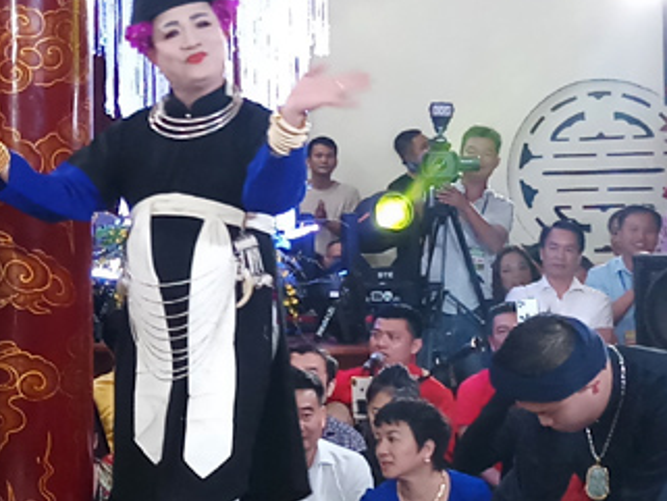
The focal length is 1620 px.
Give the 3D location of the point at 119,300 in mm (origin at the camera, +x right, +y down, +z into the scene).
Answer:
(-483, 113, 3646)

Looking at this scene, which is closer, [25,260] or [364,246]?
[25,260]

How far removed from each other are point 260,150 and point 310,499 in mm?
1251

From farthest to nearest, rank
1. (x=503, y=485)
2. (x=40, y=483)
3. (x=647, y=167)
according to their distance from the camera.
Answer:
(x=647, y=167)
(x=40, y=483)
(x=503, y=485)

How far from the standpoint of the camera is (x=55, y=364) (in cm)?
418

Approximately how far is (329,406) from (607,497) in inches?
87.2

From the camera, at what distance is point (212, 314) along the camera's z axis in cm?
349

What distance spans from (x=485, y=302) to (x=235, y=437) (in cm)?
408

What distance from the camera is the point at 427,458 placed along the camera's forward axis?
13.3 ft

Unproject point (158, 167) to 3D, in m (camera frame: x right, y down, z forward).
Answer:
(-0.39, -0.19, 3.61)

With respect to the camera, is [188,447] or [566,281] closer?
[188,447]

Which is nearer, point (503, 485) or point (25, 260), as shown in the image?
point (503, 485)

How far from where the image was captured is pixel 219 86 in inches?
143

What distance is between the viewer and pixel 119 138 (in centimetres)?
369

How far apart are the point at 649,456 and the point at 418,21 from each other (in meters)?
6.58

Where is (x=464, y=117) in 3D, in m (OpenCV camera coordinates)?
(0.75, -0.77, 9.51)

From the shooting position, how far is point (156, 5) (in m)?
3.59

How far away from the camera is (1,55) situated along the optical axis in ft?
13.7

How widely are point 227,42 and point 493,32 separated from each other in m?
5.99

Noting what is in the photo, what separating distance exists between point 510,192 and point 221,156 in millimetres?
6093

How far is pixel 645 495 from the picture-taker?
10.7 ft

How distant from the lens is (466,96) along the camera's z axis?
9.54m

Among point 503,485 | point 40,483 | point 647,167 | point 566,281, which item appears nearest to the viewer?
point 503,485
